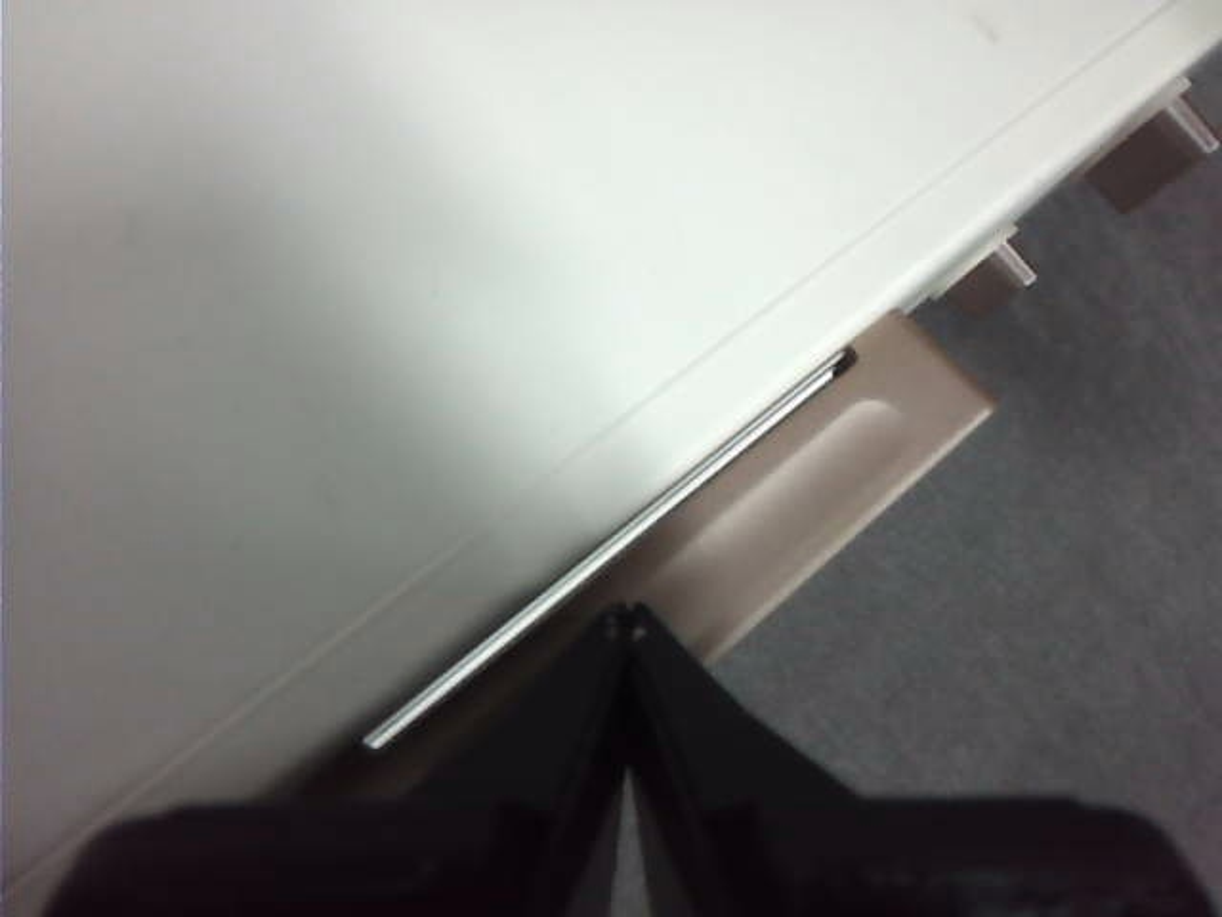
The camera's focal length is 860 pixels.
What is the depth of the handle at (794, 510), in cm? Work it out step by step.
Actual span ~ 2.3 cm
Edges: (743, 455), (834, 554)
Span in pixels = sqrt((834 - 743)**2 + (554 - 455)**2) = 134 px
Distance = focal length * actual span / span in pixels = 860 * 2.3 / 134 = 14.8 cm
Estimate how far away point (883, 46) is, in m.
0.164
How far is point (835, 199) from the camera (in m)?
0.156
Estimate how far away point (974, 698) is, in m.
0.349
